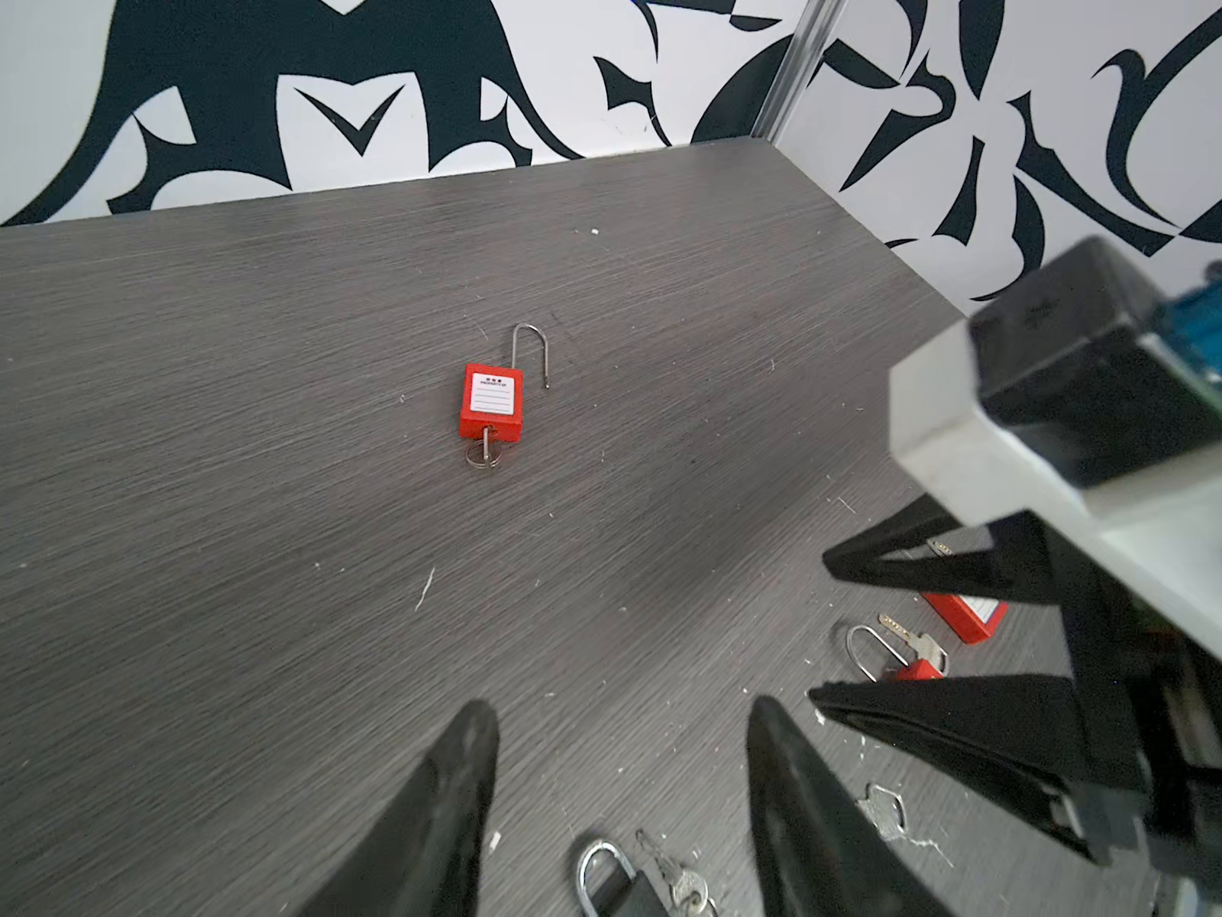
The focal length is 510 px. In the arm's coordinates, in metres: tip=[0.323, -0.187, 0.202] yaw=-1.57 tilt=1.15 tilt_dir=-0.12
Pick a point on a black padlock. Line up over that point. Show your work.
Black padlock: pixel (609, 873)
Spot straight below the gripper: (507, 818)
Gap right in the image ≈ 0.049 m
Gap up in the image ≈ -0.019 m
Image right, in the arm's axes = (cos(yaw), sin(yaw)) = (cos(-1.57), sin(-1.57)) = (0.001, -1.000)
Image up, in the arm's axes = (-sin(yaw), cos(yaw)) = (1.000, 0.001)
Move = gap right × image right + gap up × image up = 0.049 × (0.001, -1.000) + (-0.019) × (1.000, 0.001) = (-0.019, -0.049) m
Target = tip + move = (0.323, -0.187) + (-0.019, -0.049) = (0.304, -0.236) m
Distance to move = √((-0.019)² + (-0.049)²) = 0.053 m
Lined up to begin with (within 0.02 m)? 0.053 ≥ 0.02, so no
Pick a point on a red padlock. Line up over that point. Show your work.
Red padlock: pixel (491, 402)
Spot straight below the gripper: (507, 818)
Gap right in the image ≈ -0.039 m
Gap up in the image ≈ 0.208 m
Image right, in the arm's axes = (cos(yaw), sin(yaw)) = (cos(-1.57), sin(-1.57)) = (0.001, -1.000)
Image up, in the arm's axes = (-sin(yaw), cos(yaw)) = (1.000, 0.001)
Move = gap right × image right + gap up × image up = -0.039 × (0.001, -1.000) + 0.208 × (1.000, 0.001) = (0.208, 0.039) m
Target = tip + move = (0.323, -0.187) + (0.208, 0.039) = (0.531, -0.148) m
Distance to move = √(0.208² + 0.039²) = 0.212 m
Lined up to begin with (within 0.02 m)? 0.212 ≥ 0.02, so no
